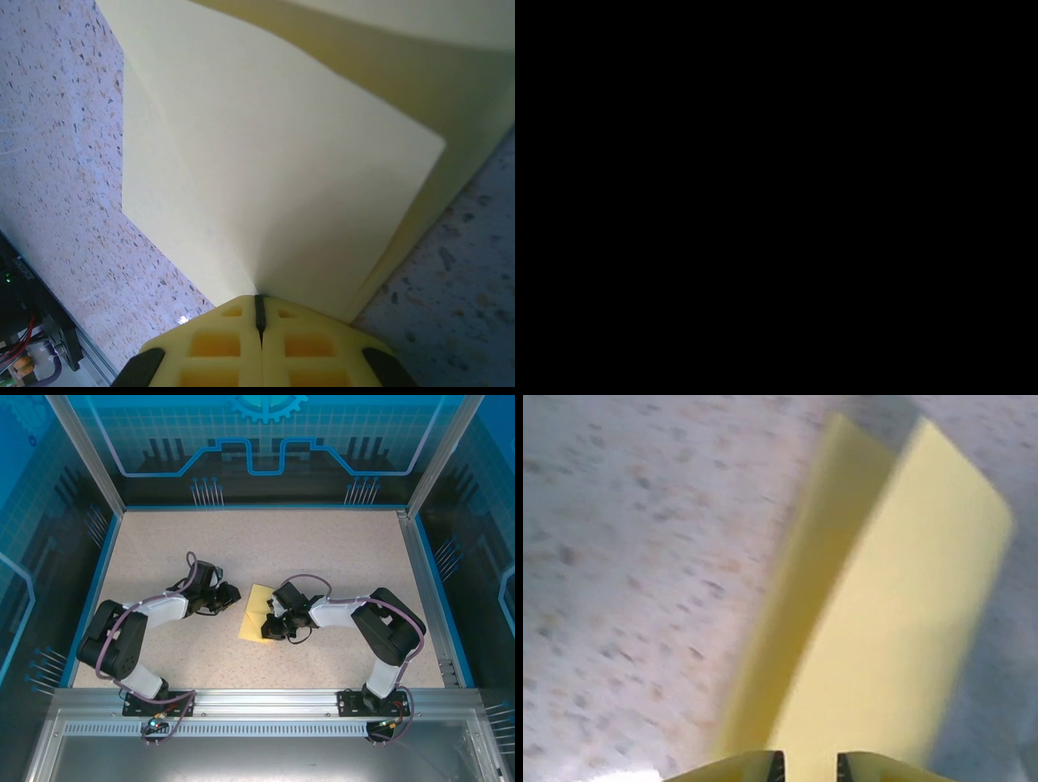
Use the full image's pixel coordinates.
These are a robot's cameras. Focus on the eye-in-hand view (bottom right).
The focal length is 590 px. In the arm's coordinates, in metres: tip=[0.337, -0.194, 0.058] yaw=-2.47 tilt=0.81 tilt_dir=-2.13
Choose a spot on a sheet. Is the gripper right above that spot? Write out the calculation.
Sheet: pixel (893, 595)
Going straight down, the gripper lands at: (651, 681)
Offset right in the picture ≈ 0.072 m
Offset up in the picture ≈ 0.007 m
Picture right, in the arm's axes = (cos(yaw), sin(yaw)) = (cos(-2.47), sin(-2.47)) = (-0.783, -0.622)
Picture up, in the arm's axes = (-sin(yaw), cos(yaw)) = (0.622, -0.783)
Move = offset right × picture right + offset up × picture up = 0.072 × (-0.783, -0.622) + 0.007 × (0.622, -0.783) = (-0.052, -0.050) m
Target = tip + move = (0.337, -0.194) + (-0.052, -0.050) = (0.285, -0.244) m
Distance to move = √((-0.052)² + (-0.050)²) = 0.072 m
Lined up (within 0.02 m)? 0.072 ≥ 0.02, so no
